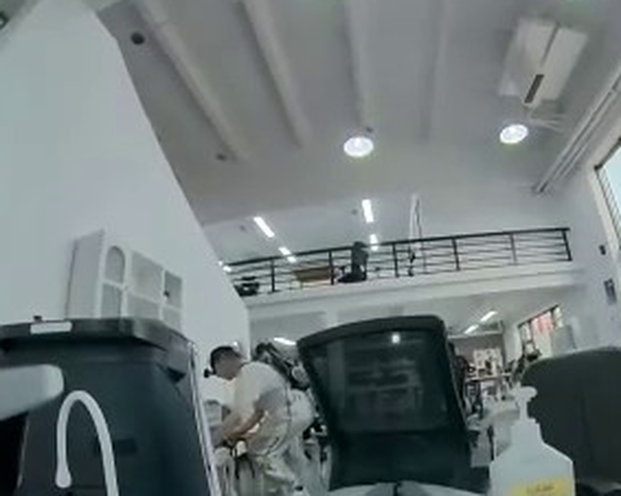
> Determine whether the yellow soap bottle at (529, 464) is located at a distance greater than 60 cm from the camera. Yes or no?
no
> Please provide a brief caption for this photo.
High-ceilinged workspace with an upper level
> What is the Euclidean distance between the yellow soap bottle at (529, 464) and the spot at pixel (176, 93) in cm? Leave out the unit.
685
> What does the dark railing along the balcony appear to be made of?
Metal
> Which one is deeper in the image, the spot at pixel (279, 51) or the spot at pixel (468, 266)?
spot at pixel (468, 266)
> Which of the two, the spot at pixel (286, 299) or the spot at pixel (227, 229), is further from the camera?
spot at pixel (227, 229)
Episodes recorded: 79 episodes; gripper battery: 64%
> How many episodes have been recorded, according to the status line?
According to the status line, 79 episodes have been recorded.
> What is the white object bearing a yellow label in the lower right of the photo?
It is a pump dispenser bottle.
